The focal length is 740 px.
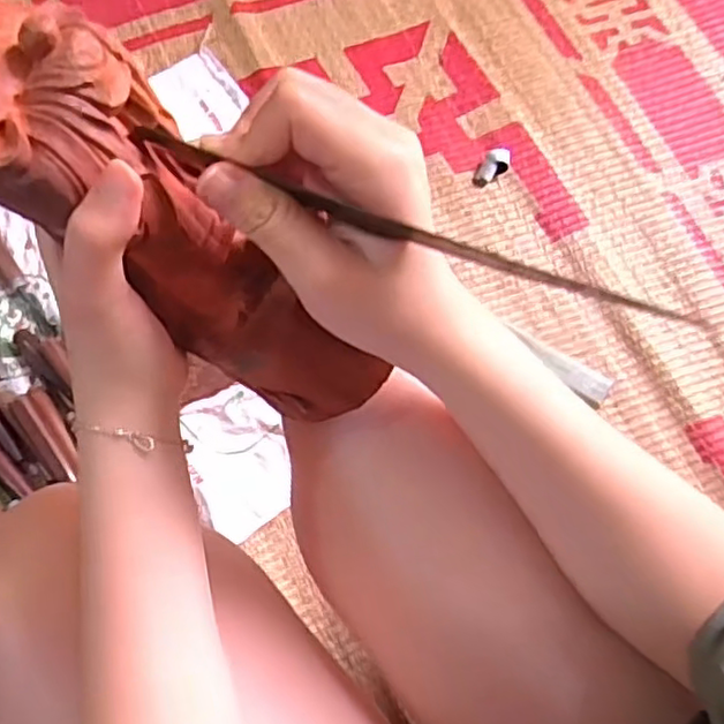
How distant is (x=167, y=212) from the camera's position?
10.30 inches

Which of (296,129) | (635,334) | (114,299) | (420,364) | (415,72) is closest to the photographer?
(296,129)

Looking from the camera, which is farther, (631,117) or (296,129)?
(631,117)

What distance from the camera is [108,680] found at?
29.1 cm

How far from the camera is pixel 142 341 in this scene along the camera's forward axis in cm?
27.4

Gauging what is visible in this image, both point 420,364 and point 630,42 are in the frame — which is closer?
point 420,364

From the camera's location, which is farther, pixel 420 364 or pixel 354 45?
pixel 354 45

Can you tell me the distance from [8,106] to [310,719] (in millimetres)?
319

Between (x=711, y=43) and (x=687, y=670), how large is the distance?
2.435ft

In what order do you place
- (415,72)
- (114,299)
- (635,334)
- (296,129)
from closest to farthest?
(296,129), (114,299), (635,334), (415,72)

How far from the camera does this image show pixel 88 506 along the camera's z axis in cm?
29.0

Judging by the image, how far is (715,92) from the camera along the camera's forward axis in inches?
32.53

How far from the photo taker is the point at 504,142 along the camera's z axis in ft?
2.651

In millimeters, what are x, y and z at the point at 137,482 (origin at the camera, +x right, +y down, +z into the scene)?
(-91, 49, 292)

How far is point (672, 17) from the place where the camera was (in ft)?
2.808

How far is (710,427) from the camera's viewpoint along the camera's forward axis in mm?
728

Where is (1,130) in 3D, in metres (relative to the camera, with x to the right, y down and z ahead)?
(-0.116, -0.074, 0.228)

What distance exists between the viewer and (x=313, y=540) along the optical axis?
1.283ft

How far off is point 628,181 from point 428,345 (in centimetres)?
61.7

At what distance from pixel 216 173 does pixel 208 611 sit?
0.189m

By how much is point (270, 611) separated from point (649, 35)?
0.759 meters

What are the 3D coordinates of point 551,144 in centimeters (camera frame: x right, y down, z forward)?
(20.3, -23.4, 81.5)

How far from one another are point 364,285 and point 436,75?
2.123 ft
